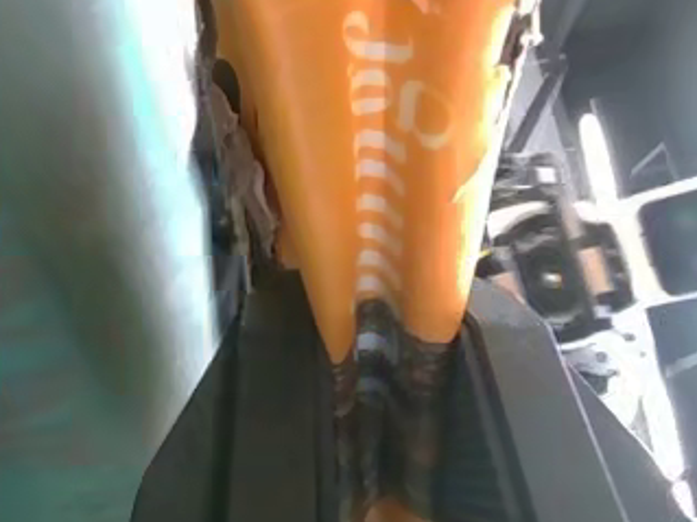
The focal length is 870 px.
Guess how far point x=466, y=149 is from the lens. (Unit: centimeters)
6.4
Would point x=641, y=291 be farther from the viewpoint than point x=427, y=485? (Y/N)
Y.
How far does the camera sit from point x=538, y=501? (Unit: centimeters)
6.4
So how far away from us is point x=269, y=343 in this picture? (Unit: centimeters)
7.2
What distance is point x=416, y=319 from the camera at? (Unit: centimeters)
7.3
At what distance from the camera does point x=396, y=129 appear? (Unit: centimeters)
6.3
How much is the distance from point x=466, y=149 to point x=427, y=485? (Unit: centimeters)
3.4
